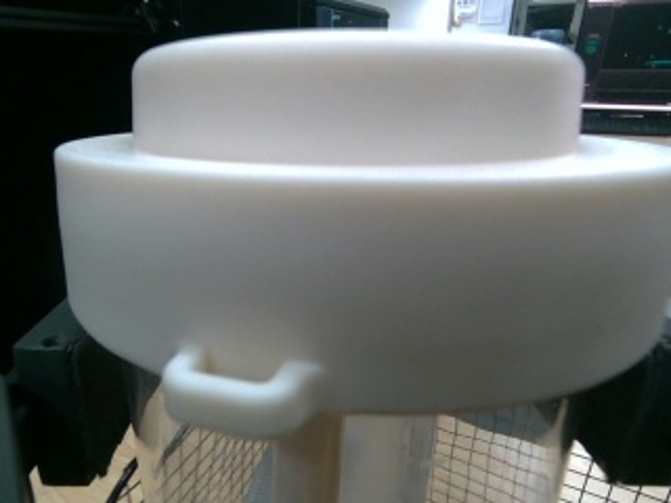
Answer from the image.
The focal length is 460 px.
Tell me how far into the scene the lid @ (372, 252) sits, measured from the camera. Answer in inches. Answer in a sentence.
It's roughly 1.8 in from the lens.
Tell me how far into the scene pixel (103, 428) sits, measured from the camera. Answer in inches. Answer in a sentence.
It's roughly 2.9 in from the lens.
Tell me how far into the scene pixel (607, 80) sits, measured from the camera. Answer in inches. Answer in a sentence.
It's roughly 64.2 in from the lens.
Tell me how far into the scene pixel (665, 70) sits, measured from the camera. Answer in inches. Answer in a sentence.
It's roughly 61.9 in from the lens.
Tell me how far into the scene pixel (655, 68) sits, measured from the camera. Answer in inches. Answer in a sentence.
It's roughly 62.2 in from the lens.
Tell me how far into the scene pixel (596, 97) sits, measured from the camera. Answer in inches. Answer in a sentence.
It's roughly 65.2 in from the lens.
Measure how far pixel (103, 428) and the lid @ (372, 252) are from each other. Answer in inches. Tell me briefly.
2.3 in
